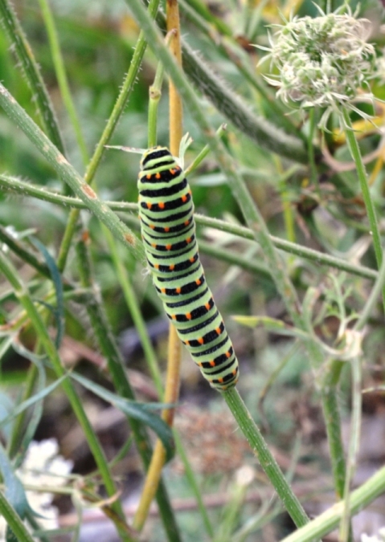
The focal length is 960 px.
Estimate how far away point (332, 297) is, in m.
0.189
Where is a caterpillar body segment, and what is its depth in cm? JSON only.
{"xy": [181, 267], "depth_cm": 15.0}
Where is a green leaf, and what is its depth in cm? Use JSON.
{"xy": [57, 289], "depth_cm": 19.3}
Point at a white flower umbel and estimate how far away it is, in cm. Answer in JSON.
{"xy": [322, 60], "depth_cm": 15.8}
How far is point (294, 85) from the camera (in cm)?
15.9
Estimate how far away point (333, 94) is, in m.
0.155
